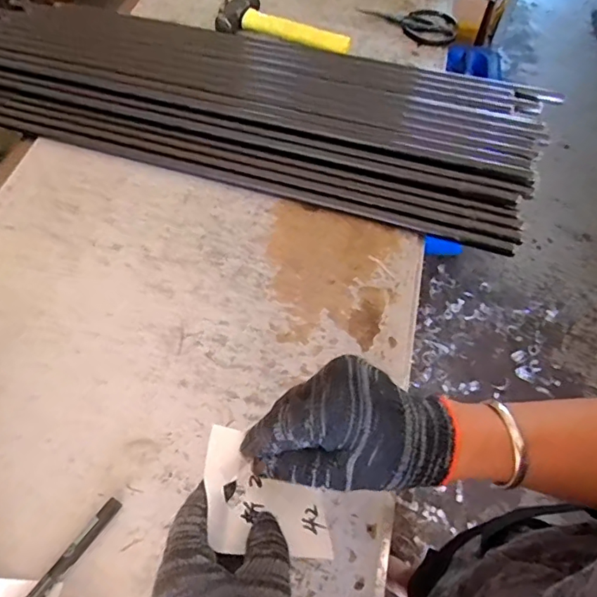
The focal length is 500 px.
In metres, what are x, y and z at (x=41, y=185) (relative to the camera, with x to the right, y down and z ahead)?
(-0.355, -0.155, 0.684)

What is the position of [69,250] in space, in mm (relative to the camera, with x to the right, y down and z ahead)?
(-288, -60, 626)

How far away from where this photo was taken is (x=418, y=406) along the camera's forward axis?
33.7cm

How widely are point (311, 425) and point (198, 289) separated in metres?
0.35

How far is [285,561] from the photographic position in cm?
29.4

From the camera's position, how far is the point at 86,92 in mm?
775

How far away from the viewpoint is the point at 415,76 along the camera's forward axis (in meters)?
0.82

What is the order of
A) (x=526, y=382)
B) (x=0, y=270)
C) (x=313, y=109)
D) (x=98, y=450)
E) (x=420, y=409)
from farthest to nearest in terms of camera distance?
(x=526, y=382)
(x=313, y=109)
(x=0, y=270)
(x=98, y=450)
(x=420, y=409)

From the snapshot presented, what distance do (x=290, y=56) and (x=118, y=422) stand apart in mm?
645

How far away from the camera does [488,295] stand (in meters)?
1.60

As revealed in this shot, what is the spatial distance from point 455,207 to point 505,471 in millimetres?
430

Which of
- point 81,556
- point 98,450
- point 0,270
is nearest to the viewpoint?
point 81,556

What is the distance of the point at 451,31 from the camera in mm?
906

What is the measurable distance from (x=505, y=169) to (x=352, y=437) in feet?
1.72

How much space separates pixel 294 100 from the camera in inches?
29.72

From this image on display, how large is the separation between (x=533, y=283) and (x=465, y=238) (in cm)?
109.6

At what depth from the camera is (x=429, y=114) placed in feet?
2.39

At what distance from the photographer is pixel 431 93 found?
0.77 meters

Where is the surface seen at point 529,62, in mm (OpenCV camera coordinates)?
(1038, -1061, 2249)

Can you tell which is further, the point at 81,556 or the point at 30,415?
the point at 30,415

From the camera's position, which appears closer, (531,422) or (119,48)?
(531,422)

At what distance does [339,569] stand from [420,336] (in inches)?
43.15
